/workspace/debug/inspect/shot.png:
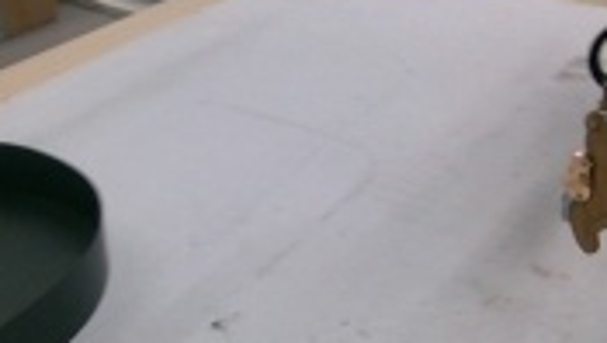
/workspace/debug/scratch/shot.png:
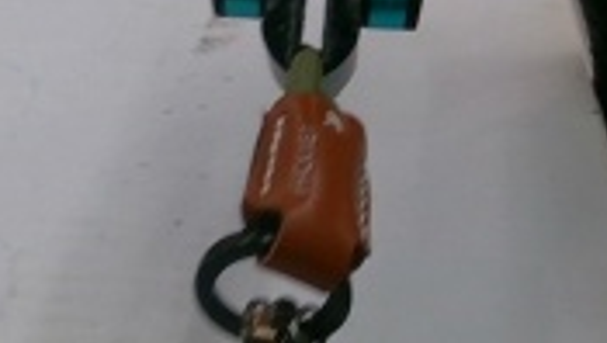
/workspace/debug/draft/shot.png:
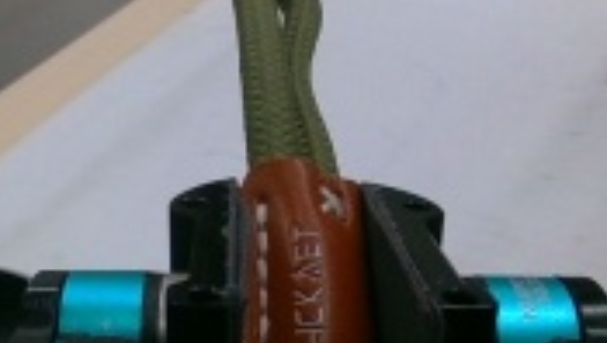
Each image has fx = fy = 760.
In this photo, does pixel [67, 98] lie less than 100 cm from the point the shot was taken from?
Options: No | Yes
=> Yes
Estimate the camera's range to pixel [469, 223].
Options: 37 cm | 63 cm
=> 37 cm
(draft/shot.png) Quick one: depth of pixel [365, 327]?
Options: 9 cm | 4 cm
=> 9 cm
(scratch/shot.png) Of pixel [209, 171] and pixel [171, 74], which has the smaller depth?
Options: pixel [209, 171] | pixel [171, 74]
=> pixel [209, 171]
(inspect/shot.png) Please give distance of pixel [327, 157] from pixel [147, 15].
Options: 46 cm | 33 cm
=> 33 cm
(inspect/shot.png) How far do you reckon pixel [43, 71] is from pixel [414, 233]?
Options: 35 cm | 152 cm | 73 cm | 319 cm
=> 35 cm
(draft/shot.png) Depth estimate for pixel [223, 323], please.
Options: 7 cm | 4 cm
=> 7 cm
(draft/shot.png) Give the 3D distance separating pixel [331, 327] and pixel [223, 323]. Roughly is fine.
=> 2 cm
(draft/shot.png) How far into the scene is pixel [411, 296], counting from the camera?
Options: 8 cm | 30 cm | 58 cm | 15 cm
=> 8 cm
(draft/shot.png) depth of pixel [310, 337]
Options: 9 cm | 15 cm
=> 9 cm
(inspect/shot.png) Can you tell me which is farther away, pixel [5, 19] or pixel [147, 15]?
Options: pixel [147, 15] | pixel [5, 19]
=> pixel [5, 19]
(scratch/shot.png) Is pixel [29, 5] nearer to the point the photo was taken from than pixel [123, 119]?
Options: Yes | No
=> No
